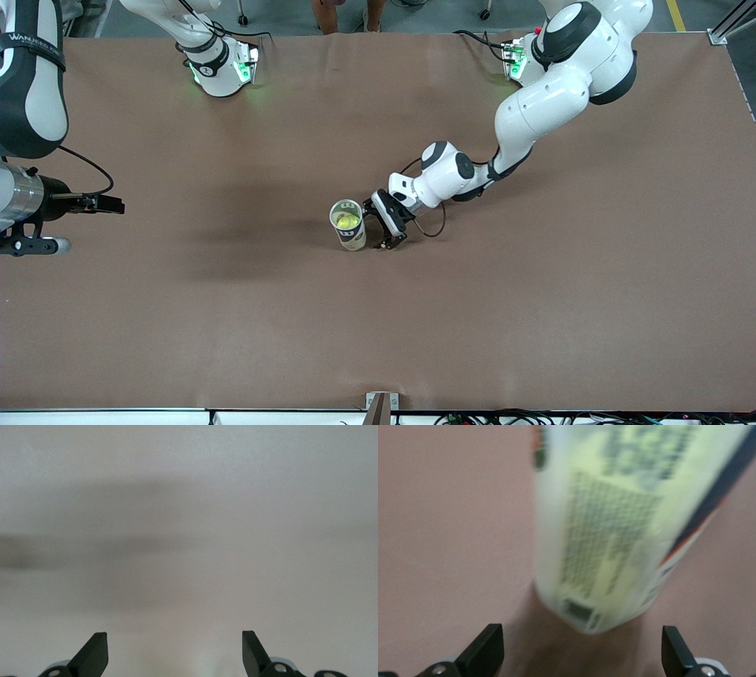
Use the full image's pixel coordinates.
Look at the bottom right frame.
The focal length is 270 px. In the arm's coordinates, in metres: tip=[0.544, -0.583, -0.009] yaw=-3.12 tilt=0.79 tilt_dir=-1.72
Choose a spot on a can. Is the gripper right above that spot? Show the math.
Can: at (610, 523)
Spot straight below the gripper: (582, 641)
Error right in the picture ≈ -0.002 m
Error up in the picture ≈ 0.004 m
Picture right, in the arm's axes = (cos(yaw), sin(yaw)) = (cos(-3.12), sin(-3.12)) = (-1.000, -0.022)
Picture up, in the arm's axes = (-sin(yaw), cos(yaw)) = (0.022, -1.000)
Move = error right * picture right + error up * picture up = -0.002 * (-1.000, -0.022) + 0.004 * (0.022, -1.000) = (0.002, -0.004) m
Target = tip + move = (0.544, -0.583) + (0.002, -0.004) = (0.546, -0.587) m
Length of the move = sqrt(0.002^2 + (-0.004)^2) = 0.004 m
Lined up (within 0.02 m)? 0.004 < 0.02, so yes
